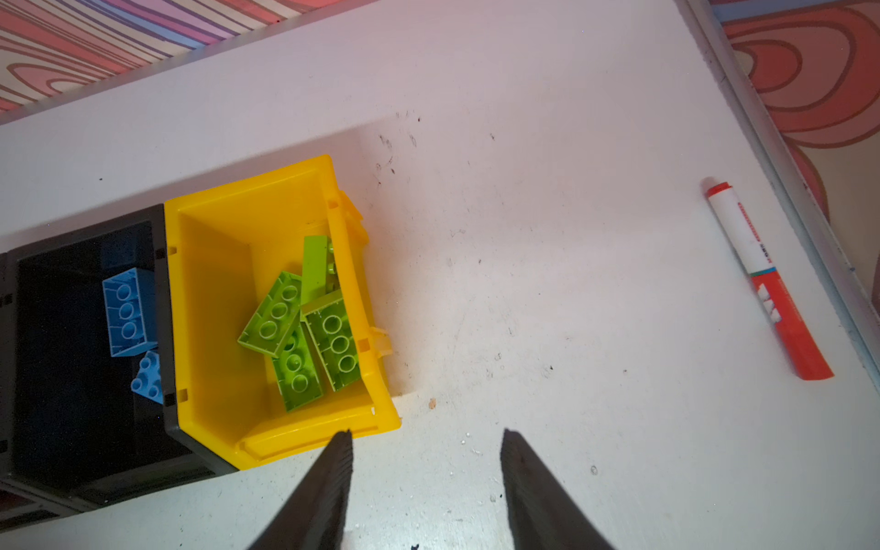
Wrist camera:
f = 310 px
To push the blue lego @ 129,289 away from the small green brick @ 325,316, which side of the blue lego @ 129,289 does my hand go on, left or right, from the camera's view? right
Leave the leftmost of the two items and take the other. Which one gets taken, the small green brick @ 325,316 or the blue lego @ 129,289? the small green brick
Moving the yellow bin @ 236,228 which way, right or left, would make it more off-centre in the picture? left
